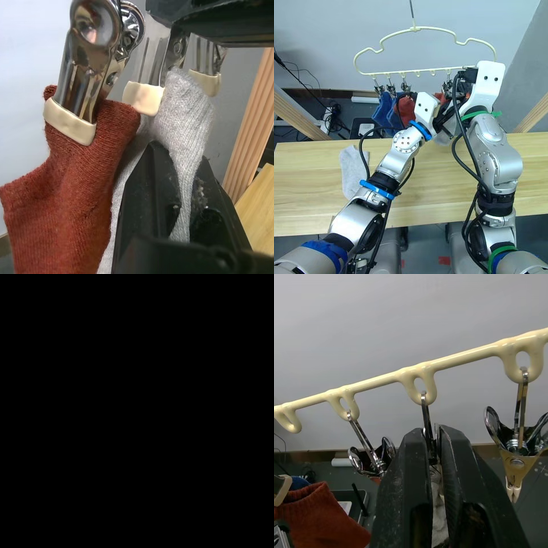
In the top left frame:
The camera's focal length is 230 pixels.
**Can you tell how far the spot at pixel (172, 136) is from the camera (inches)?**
2.8 inches

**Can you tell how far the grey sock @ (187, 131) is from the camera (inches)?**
2.8 inches

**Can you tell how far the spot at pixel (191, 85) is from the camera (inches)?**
2.9 inches

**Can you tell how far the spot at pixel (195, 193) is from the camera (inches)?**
2.5 inches

